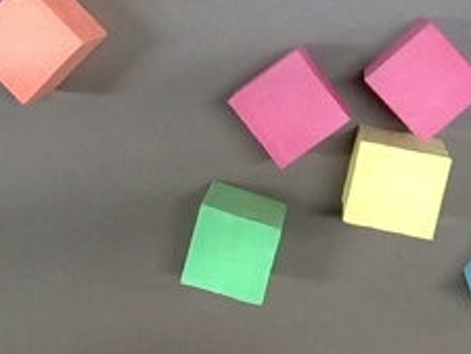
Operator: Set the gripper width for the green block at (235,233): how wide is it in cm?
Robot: 5.9 cm
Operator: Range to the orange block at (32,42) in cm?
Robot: 53.9 cm
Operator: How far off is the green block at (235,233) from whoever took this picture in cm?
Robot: 56.1 cm
